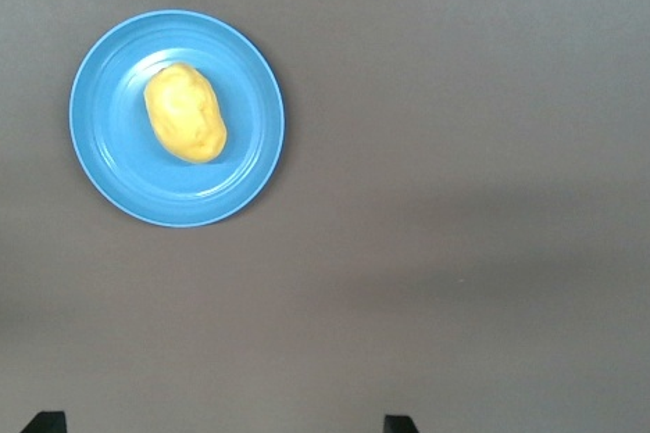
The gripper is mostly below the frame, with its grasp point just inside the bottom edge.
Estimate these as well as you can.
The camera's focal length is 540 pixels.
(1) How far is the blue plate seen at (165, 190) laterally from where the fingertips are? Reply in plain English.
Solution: Laterally, the blue plate lies away from the gripper tips by 8.4 cm left.
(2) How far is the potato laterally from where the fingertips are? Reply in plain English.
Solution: Laterally, the potato lies away from the gripper tips by 5.9 cm left.
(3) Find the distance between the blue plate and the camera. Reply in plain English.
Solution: From the look of it, the blue plate is 52.8 cm from the camera.
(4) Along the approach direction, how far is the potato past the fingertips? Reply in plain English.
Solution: Projected onto the approach axis, the distance from the fingertips to the potato comes to 31.6 cm.
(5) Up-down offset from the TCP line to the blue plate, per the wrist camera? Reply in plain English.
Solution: In the wrist camera image, the vertical offset of the blue plate from the gripper's pointing line is 5.7 cm up.
